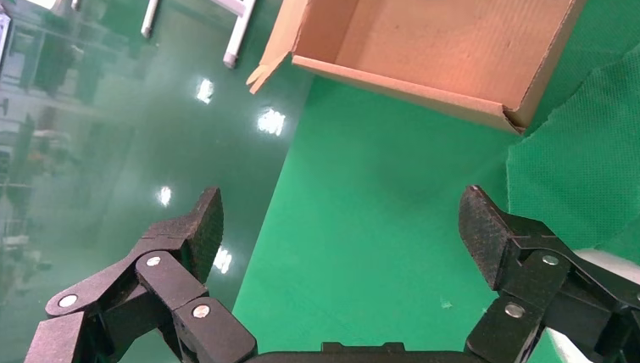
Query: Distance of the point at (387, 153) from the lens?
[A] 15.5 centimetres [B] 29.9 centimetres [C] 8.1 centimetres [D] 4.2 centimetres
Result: [B]
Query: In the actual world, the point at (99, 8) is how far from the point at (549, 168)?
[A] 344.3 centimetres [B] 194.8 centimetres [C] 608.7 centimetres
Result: [A]
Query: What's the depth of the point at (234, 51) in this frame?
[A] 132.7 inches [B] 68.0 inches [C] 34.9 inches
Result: [B]
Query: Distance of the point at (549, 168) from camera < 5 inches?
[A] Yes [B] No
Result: [B]
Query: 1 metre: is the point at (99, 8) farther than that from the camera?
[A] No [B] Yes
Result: [B]
